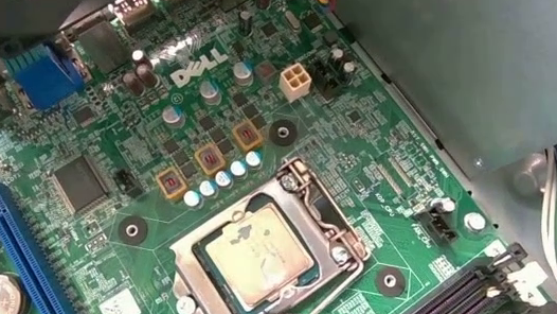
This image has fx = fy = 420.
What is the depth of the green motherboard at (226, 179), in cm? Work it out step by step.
Actual size ≈ 16.0 cm
Edges: (69, 293), (375, 73)
Apparent size = √((375 - 69)² + (293 - 73)²) = 377 px
Depth = focal length · actual size / apparent size = 420 · 16.0 / 377 = 17.8 cm
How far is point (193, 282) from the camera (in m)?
0.163
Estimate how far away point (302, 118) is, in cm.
18.3
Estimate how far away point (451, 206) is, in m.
0.164
